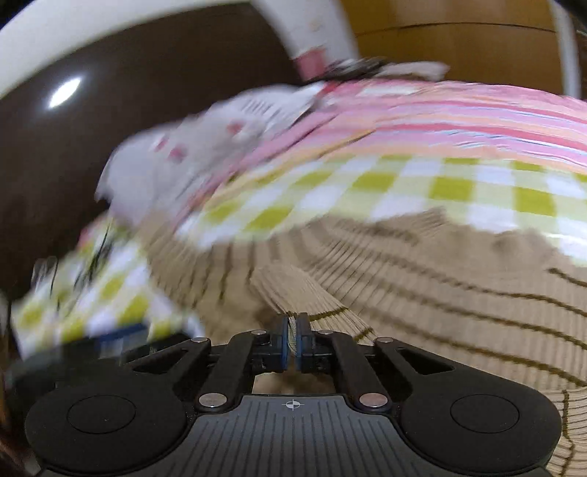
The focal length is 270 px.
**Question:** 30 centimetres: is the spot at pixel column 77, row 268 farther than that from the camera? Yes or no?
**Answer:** yes

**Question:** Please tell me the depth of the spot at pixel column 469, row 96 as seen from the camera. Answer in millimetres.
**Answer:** 586

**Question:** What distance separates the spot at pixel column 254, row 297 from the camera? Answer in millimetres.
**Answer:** 247

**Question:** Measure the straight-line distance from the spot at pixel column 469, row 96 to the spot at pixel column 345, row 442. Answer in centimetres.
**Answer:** 89.3

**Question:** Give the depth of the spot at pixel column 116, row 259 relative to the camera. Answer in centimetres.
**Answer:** 47.6

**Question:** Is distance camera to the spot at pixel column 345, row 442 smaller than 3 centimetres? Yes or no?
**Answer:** no

